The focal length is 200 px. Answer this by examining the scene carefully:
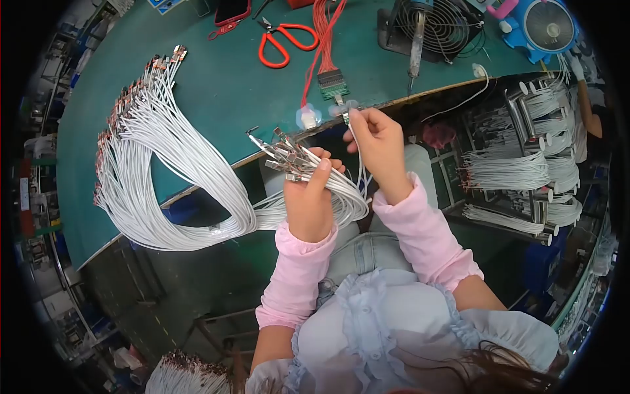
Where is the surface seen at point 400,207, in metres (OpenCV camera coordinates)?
(0.105, 0.023, 0.241)

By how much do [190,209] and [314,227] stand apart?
1086 mm

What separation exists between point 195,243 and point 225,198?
158mm

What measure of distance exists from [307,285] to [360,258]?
5.07 inches

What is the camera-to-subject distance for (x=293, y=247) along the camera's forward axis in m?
0.236

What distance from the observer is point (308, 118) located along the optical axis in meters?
0.251

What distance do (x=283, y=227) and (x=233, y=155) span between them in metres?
0.126

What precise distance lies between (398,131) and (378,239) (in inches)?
9.89

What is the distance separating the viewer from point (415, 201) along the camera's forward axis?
0.776 feet

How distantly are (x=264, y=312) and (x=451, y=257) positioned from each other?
0.309 m

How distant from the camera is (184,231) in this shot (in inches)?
12.72

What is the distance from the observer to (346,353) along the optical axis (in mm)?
171

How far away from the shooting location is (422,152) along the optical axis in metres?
0.571

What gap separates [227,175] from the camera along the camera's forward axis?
27.1cm

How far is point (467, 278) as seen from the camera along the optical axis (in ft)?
0.673

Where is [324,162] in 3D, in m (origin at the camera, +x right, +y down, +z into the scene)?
(0.008, -0.031, 0.238)

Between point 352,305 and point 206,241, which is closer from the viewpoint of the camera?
point 352,305

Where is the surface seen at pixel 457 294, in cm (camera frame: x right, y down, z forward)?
(18.6, 14.1, 19.4)

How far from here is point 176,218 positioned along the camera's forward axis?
3.070 feet
